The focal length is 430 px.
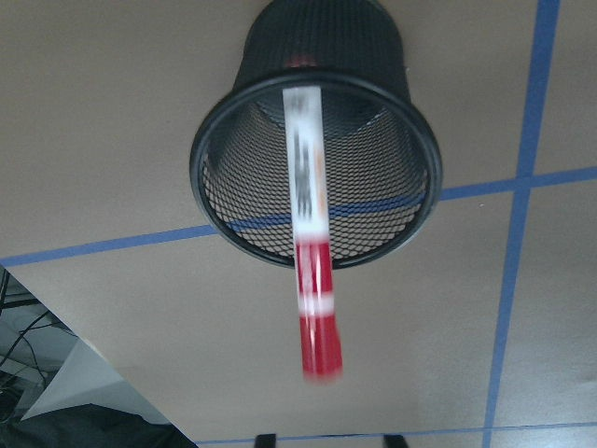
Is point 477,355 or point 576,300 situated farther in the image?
point 477,355

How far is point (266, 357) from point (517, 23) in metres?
0.36

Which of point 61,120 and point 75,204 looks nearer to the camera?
point 61,120

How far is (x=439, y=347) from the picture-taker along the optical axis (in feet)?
1.37

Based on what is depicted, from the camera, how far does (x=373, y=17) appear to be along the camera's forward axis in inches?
7.57

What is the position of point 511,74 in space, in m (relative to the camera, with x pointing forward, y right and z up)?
(0.227, 0.112, 0.080)

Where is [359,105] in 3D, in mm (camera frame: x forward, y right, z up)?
(238, 34, 66)

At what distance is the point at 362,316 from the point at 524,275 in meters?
0.14

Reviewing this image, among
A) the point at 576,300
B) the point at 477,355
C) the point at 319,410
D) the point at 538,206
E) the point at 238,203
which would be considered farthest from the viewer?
the point at 319,410

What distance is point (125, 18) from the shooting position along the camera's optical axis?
0.721 feet

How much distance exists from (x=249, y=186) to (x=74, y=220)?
0.622ft

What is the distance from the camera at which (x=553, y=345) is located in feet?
1.32

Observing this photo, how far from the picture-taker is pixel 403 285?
35.4cm

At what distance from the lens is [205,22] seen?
0.717 ft

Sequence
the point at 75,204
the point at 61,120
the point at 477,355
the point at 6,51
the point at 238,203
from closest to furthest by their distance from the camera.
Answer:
the point at 238,203
the point at 6,51
the point at 61,120
the point at 75,204
the point at 477,355

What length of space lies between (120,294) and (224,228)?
0.25 metres

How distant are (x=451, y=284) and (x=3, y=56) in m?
0.34

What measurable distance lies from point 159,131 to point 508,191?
0.23m

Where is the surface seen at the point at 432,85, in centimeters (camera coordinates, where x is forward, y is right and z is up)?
(23.4, 7.2, 7.6)

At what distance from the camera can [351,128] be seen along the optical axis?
0.25 metres

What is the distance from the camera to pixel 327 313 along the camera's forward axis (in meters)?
0.17

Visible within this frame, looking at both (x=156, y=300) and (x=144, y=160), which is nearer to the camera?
(x=144, y=160)

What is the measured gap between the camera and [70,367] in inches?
39.07
